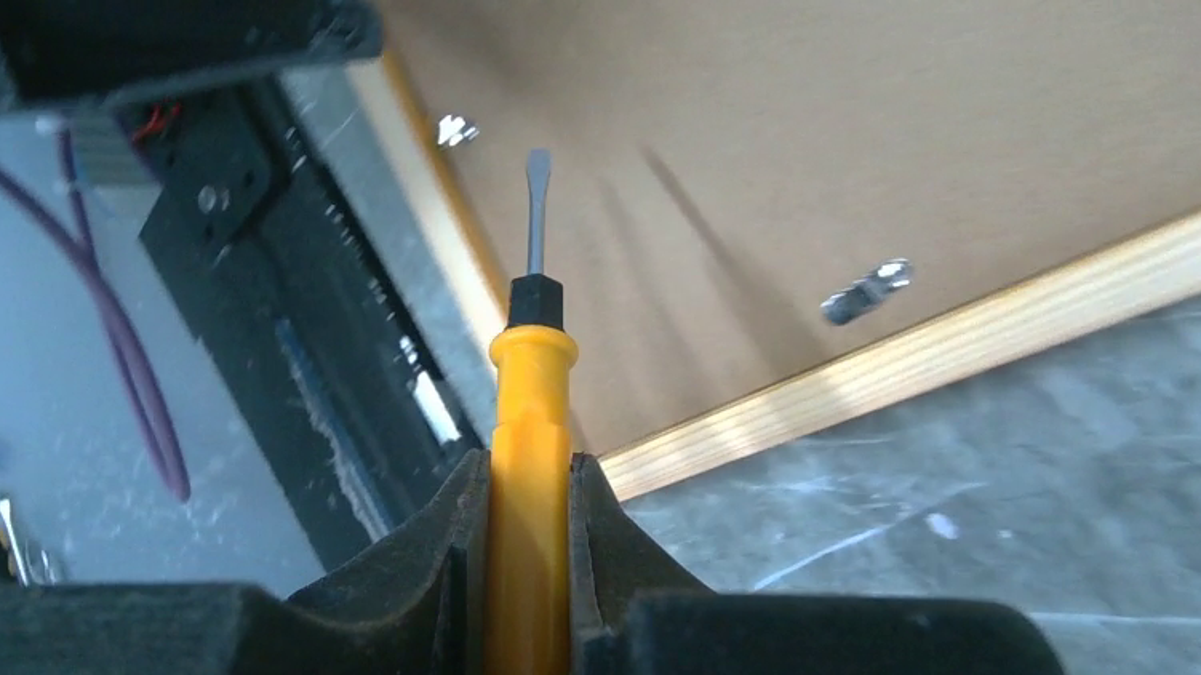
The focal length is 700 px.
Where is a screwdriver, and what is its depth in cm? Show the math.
Location: (533, 351)
Opposite edges: (494, 431), (568, 432)
Apparent size = sqrt((568 - 494)**2 + (432 - 431)**2) = 74 px
Actual size ~ 1.4 cm
Distance from the camera = focal length * actual size / apparent size = 700 * 1.4 / 74 = 13.2 cm
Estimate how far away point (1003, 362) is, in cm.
16.5
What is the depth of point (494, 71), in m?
0.225
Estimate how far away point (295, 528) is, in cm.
34.4
